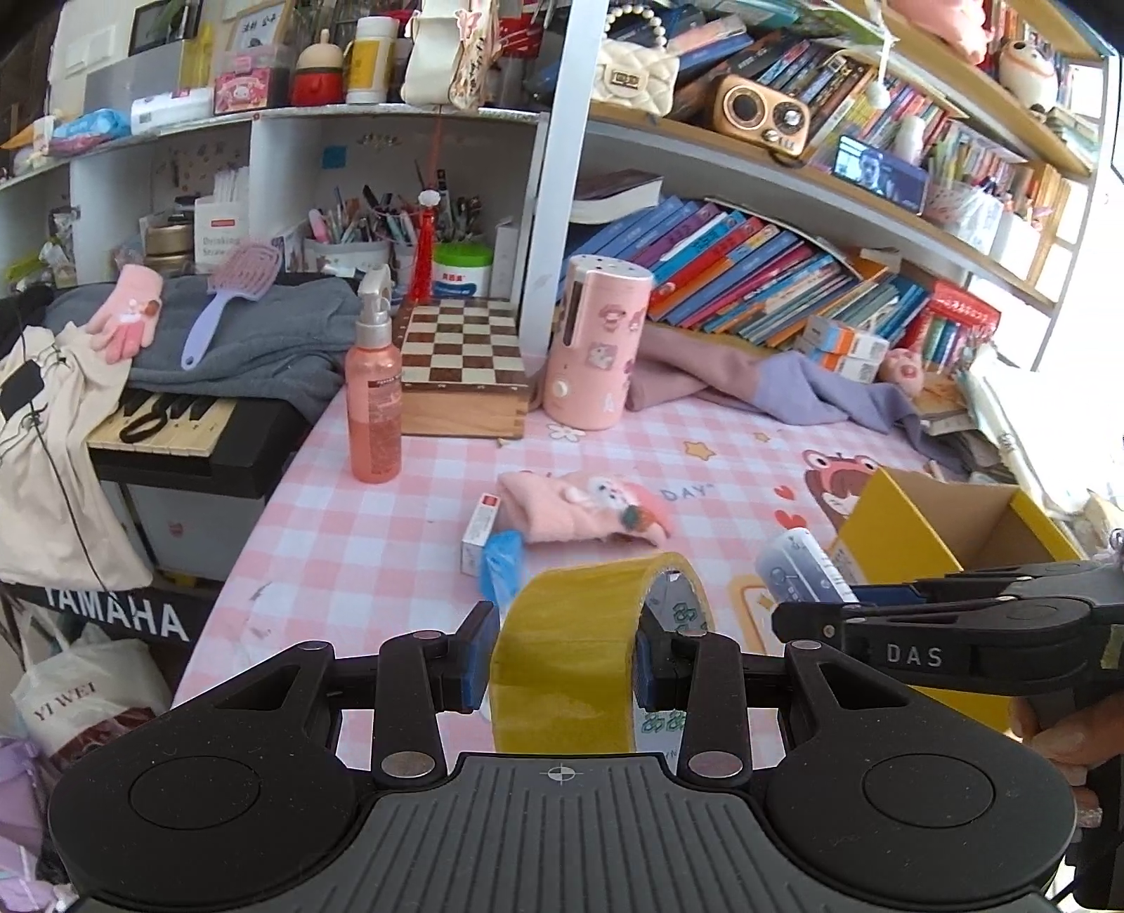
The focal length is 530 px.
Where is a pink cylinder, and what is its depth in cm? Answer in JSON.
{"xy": [606, 296], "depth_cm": 44.6}
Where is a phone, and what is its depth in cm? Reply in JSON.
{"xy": [864, 166], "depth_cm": 53.8}
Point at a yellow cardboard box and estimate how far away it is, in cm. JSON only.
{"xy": [911, 527], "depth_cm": 29.8}
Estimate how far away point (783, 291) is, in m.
0.706
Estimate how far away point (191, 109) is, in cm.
46.0
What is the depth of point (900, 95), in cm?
49.5
